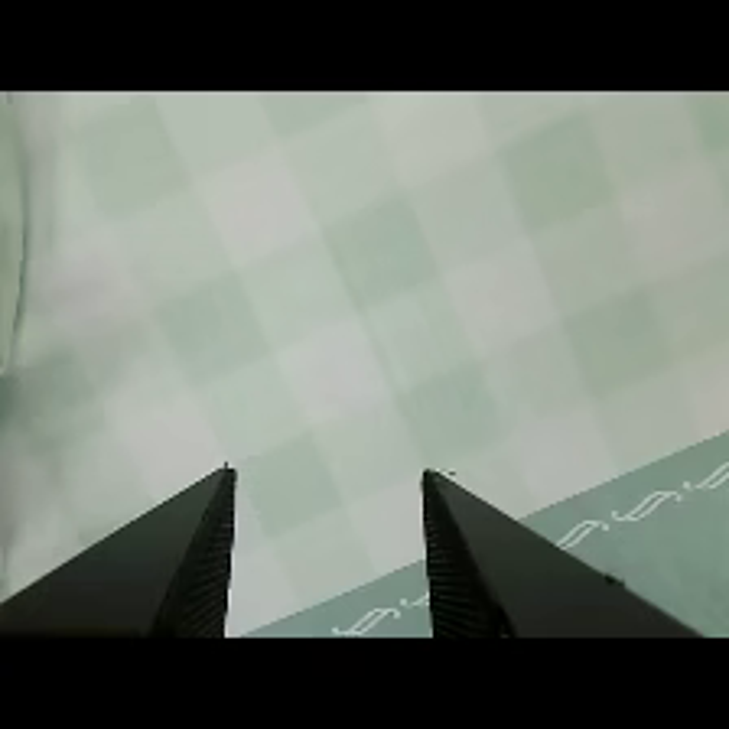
Question: What is the depth value of the point at (707, 447)? Give it in centimetres. Round it. Leave out the unit.
Answer: 35

Question: Please tell me the depth of the point at (655, 392) as seen from the camera. Give it in centimetres. Round it. Leave out the unit.
Answer: 34

Question: how far away is the point at (343, 200) from the camera in this shot
Give it in centimetres. Round it. Leave out the unit.
Answer: 32

Question: Give me the depth of the point at (128, 268). Give it in centimetres. Round it. Leave out the unit.
Answer: 33

Question: If you stretched a string from the point at (222, 216) straight to the point at (359, 616), how long would it be? Give it in centimetres. Round it. Leave out the unit.
Answer: 19

Question: Find the distance between the point at (222, 216) and the camera. Give it in centimetres. Round it. Leave out the unit.
Answer: 32

